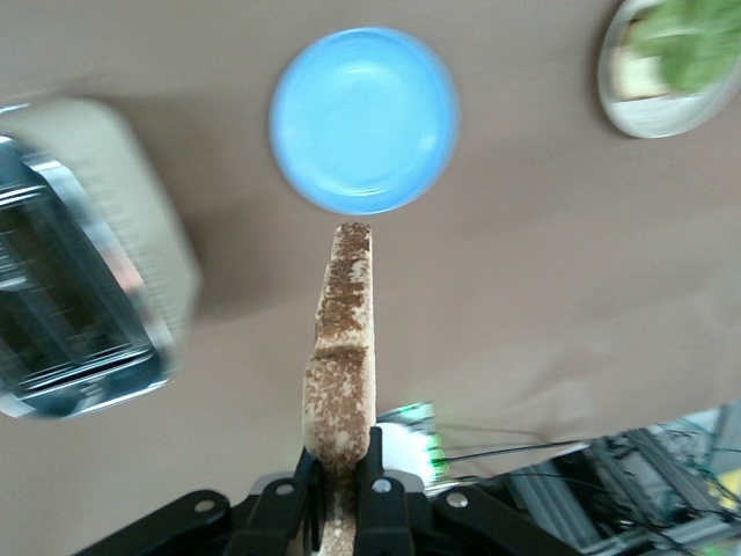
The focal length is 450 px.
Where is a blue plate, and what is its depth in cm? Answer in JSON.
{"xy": [364, 110], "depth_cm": 49.8}
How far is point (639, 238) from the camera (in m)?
0.680
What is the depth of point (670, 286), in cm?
74.3
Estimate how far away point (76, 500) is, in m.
0.690
